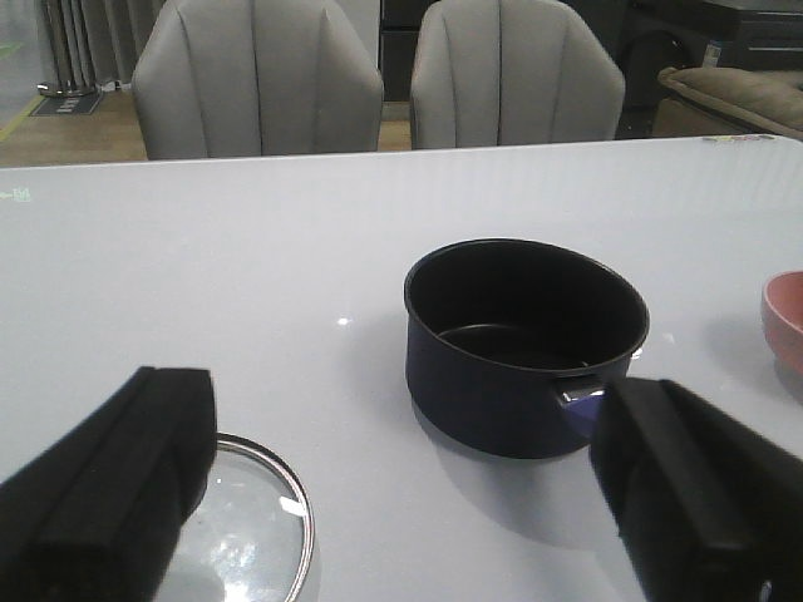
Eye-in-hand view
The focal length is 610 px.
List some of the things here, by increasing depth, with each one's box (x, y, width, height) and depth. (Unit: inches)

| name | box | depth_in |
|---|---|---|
| glass lid | [154, 434, 160, 168] | 14.3 |
| black pot | [404, 240, 245, 218] | 20.5 |
| gray chair | [132, 0, 251, 159] | 47.9 |
| gray chair | [410, 0, 215, 148] | 53.1 |
| brown cushion | [659, 68, 144, 71] | 61.7 |

